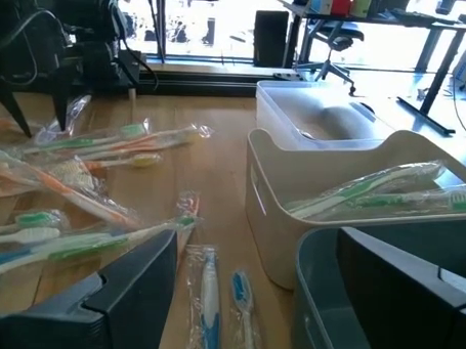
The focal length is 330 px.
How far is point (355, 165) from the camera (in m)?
0.366
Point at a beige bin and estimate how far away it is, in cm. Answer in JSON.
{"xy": [290, 176], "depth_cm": 35.7}
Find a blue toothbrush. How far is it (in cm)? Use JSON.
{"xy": [210, 321], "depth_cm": 23.3}
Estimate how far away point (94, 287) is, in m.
0.066
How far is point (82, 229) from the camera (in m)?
0.293
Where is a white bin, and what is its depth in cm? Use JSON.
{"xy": [303, 107], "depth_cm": 51.9}
